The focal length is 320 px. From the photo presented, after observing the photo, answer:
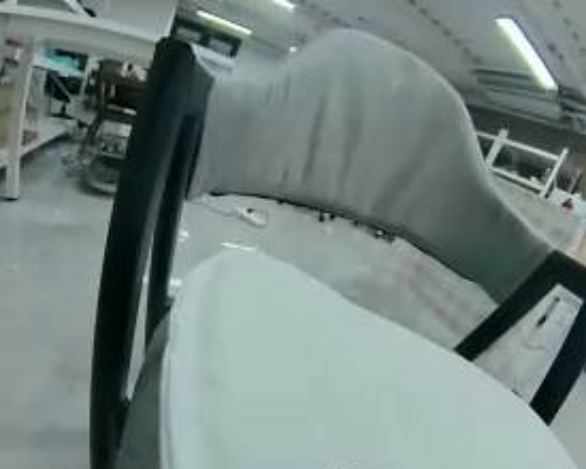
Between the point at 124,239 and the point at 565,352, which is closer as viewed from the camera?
the point at 124,239

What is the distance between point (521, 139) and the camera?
4477 millimetres

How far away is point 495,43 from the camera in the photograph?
148.61 inches

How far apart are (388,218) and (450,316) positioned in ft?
2.536

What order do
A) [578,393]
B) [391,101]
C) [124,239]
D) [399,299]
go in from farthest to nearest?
[578,393] > [399,299] > [391,101] > [124,239]

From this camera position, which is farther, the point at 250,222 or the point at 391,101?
the point at 250,222

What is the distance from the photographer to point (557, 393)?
29.9cm

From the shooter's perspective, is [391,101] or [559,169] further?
[559,169]

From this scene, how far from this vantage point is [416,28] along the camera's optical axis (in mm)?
4532

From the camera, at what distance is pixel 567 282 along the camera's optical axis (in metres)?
0.345

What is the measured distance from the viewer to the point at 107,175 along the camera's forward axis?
74.77 inches

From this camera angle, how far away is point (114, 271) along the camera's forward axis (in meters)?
0.159

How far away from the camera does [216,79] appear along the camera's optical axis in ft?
0.956

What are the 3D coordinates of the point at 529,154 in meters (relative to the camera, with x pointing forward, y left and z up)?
(3.955, -3.219, 1.257)

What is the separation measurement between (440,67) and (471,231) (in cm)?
603.1

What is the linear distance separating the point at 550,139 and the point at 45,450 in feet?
19.370

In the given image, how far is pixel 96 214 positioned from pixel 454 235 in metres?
1.591

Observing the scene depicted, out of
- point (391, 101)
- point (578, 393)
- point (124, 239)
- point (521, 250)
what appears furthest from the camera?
point (578, 393)

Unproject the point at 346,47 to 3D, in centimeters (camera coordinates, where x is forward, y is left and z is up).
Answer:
(44.9, -7.3, 26.9)

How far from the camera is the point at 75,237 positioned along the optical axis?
1218 millimetres

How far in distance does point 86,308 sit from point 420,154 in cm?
96.0

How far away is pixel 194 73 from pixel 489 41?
5.193 meters

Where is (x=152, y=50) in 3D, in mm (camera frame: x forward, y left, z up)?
(905, 410, 563)
